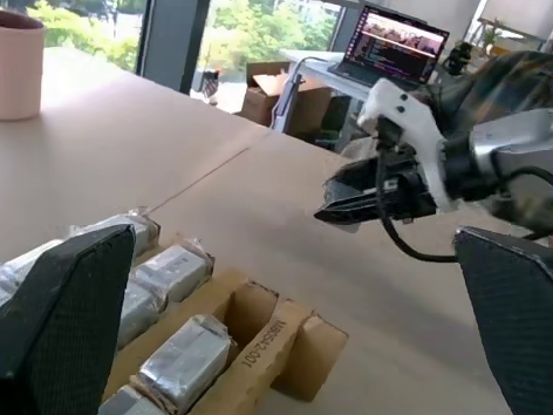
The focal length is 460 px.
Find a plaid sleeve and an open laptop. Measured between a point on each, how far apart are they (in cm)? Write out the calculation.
Plaid sleeve: at (495, 89), depth ≈ 98.4 cm
Open laptop: at (395, 42), depth ≈ 138.7 cm
Offset across the image ≈ 26.0 cm
Depth offset = 138.7 − 98.4 = 40.3 cm
Straight-line distance = √(offset across the image² + depth offset²) = √(26.0² + 40.3²) = 48.0 cm
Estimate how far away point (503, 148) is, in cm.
32.5
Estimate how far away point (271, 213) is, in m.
0.446
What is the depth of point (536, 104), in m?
0.912
